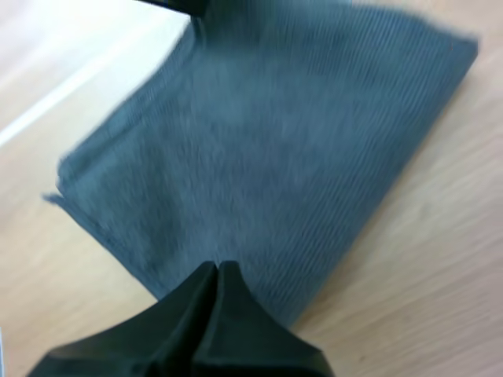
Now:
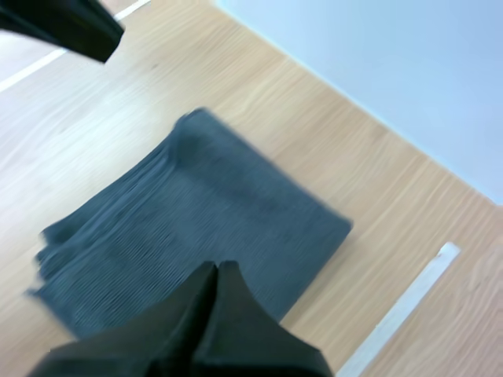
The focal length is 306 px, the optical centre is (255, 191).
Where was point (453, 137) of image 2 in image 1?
out of view
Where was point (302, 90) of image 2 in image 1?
out of view
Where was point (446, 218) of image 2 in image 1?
out of view
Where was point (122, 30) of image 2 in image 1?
out of view
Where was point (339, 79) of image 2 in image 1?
out of view
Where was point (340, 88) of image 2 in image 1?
out of view
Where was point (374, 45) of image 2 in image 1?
out of view
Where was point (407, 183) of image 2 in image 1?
out of view
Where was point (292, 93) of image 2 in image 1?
out of view
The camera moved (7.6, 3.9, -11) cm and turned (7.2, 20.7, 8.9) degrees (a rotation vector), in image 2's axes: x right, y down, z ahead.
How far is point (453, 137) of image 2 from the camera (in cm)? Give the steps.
Match in image 1: out of view, so can't triangulate
Depth by eye ≈ 24.5 cm
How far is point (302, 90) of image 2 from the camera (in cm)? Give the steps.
Match in image 1: out of view, so can't triangulate
Depth by eye ≈ 31.4 cm
